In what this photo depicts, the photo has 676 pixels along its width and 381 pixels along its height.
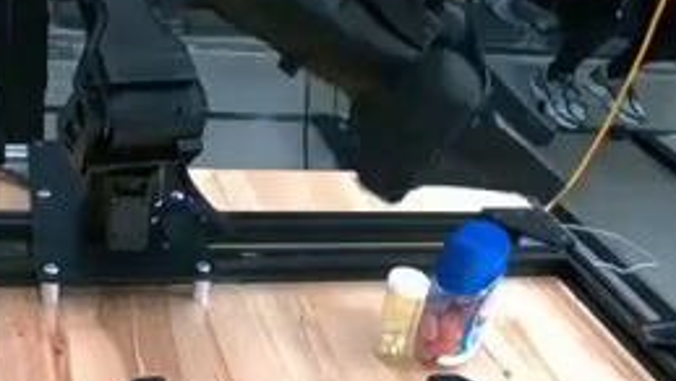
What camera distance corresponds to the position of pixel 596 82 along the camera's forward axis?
3388mm

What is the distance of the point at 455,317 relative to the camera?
0.555m

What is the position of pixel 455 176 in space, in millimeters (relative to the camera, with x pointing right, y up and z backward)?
(55, 6, -417)

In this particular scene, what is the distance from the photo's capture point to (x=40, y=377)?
0.484m

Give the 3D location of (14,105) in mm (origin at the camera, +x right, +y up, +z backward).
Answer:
(-356, 94, -903)

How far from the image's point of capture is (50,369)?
49.3 centimetres

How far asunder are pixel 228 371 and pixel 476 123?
233mm

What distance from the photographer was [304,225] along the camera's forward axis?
68.4 centimetres

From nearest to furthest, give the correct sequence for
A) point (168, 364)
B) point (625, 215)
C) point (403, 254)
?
point (168, 364) < point (403, 254) < point (625, 215)

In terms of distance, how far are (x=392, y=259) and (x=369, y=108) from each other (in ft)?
0.954

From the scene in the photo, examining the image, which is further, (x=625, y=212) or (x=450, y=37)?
(x=625, y=212)

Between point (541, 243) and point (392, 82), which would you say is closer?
point (392, 82)

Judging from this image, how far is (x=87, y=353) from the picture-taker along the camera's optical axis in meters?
0.513

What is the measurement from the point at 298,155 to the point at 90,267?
7.182 ft

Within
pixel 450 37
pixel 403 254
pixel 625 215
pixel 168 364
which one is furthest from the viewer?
pixel 625 215

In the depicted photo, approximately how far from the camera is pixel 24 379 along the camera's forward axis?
18.94 inches

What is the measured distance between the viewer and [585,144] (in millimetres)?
3288

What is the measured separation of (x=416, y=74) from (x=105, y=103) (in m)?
0.221

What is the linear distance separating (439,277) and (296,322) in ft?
0.347

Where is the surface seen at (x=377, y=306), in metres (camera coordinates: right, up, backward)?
(0.027, -0.086, -0.626)

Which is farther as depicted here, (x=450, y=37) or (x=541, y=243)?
(x=541, y=243)

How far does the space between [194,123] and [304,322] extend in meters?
0.159

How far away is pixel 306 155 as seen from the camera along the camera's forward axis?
8.870ft
